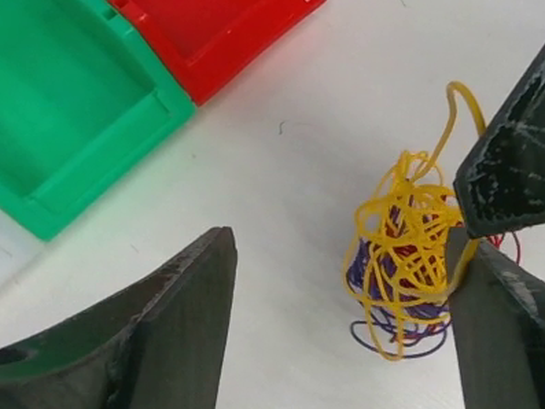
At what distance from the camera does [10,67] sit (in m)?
0.428

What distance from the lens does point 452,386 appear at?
0.351 meters

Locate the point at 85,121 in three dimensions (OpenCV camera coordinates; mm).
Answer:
(-124, -56, 413)

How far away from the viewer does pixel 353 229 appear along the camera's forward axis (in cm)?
38.1

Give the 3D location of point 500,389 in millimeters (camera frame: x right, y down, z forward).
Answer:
(37, 30, 95)

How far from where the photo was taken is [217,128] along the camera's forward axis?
1.334ft

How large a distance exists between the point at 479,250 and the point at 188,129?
12.31 inches

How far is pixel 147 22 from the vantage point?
0.346 m

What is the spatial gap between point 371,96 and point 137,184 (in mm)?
167

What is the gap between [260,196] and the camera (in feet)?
1.284

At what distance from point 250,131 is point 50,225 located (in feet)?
0.444

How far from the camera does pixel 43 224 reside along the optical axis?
361mm

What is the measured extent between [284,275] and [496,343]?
28.2 cm

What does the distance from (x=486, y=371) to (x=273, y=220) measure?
0.934ft

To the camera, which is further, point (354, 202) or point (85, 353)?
point (354, 202)

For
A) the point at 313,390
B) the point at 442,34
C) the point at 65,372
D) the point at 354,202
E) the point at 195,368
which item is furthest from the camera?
the point at 442,34

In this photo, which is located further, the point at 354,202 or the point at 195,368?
the point at 354,202

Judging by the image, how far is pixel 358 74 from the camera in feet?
1.342

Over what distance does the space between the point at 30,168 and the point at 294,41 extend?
0.640ft

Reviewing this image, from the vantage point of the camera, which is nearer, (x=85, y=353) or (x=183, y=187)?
(x=85, y=353)

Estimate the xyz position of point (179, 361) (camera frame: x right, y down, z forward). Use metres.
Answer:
(-0.015, 0.025, 0.101)

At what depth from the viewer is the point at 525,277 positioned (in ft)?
0.342

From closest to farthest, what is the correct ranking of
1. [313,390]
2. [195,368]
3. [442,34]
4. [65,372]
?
1. [65,372]
2. [195,368]
3. [313,390]
4. [442,34]
